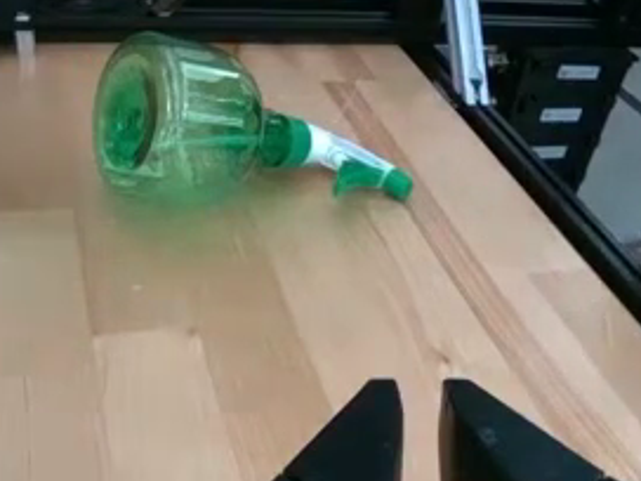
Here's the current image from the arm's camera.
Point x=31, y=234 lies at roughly 40 centimeters from the camera.
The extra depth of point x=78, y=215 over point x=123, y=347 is 7 centimeters.
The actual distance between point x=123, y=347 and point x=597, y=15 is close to 60 centimeters.
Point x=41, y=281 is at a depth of 37 centimeters.
